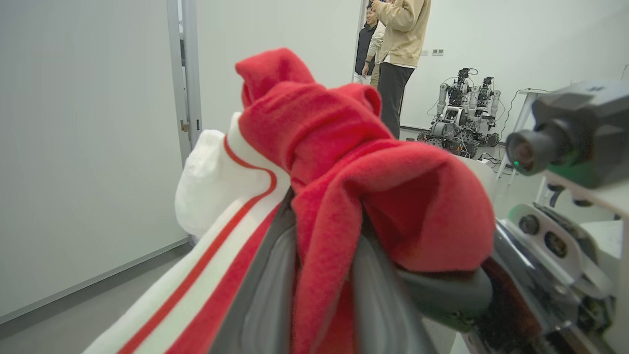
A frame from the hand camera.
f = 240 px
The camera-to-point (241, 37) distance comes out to eight hundred fifty-seven millimetres.
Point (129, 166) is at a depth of six hundred eighty-three millimetres.
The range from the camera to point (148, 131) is seven hundred millimetres.
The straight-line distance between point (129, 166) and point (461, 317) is eight hundred thirty-nine millimetres.
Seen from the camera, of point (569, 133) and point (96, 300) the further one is point (96, 300).
